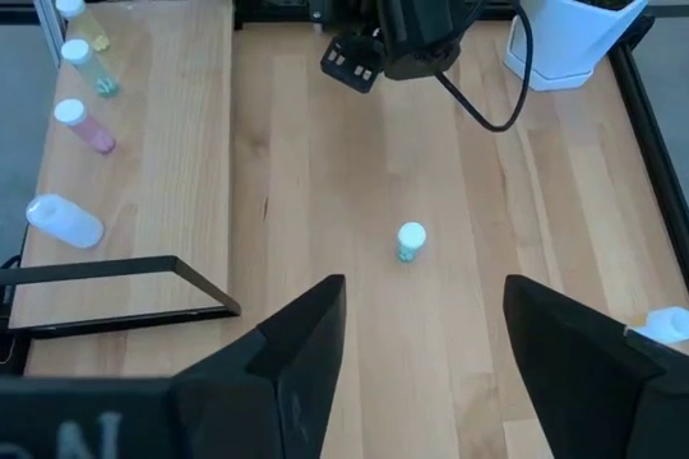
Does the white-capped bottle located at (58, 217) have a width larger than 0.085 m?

No

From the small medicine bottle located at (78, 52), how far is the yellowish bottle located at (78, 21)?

0.075 m

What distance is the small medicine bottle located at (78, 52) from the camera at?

0.412 m

